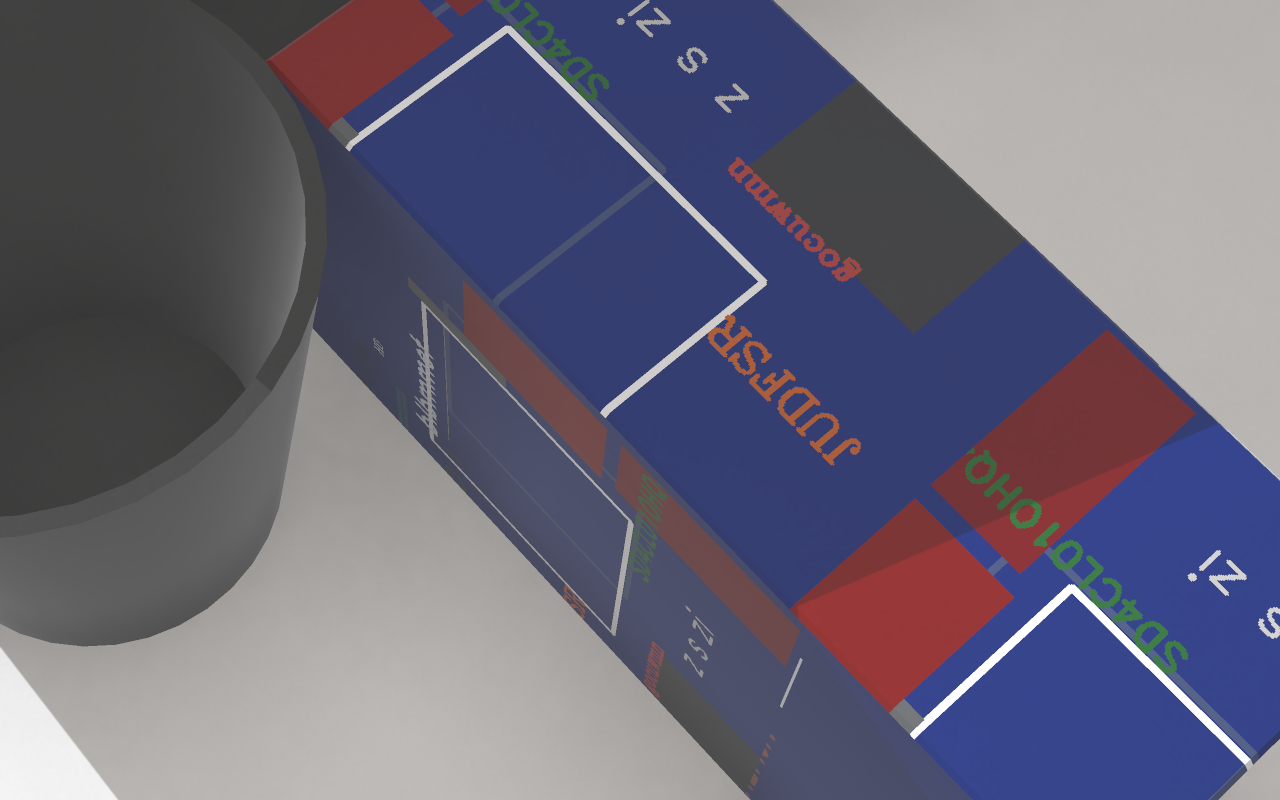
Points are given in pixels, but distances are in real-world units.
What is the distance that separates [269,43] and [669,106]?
0.100 m

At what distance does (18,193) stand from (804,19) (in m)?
0.159

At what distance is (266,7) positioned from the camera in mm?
396

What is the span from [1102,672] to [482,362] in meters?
0.104

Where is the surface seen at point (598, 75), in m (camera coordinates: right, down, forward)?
(-0.006, -0.048, 0.339)

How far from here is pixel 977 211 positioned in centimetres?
33.3

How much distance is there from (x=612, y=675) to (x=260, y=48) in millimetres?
127

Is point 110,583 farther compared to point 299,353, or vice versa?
point 110,583

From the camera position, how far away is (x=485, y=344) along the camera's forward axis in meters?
0.341

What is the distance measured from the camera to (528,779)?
39.0cm

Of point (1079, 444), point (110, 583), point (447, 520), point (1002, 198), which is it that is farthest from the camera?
point (1002, 198)

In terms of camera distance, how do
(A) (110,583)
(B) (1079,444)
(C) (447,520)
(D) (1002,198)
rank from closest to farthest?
(B) (1079,444) → (A) (110,583) → (C) (447,520) → (D) (1002,198)

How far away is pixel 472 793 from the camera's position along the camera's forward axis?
1.276 ft

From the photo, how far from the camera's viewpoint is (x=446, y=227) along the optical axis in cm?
32.7

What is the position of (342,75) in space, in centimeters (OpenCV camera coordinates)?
(-4.4, -4.8, 33.6)

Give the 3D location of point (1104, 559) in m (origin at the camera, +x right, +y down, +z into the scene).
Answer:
(0.063, 0.022, 0.313)

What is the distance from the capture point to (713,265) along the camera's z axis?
32.7 centimetres

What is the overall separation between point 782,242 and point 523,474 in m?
0.067

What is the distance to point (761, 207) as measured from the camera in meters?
0.332

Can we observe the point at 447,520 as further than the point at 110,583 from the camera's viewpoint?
Yes

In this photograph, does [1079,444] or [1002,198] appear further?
[1002,198]

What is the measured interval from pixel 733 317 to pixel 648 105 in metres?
0.036

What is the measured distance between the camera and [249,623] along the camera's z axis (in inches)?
15.68
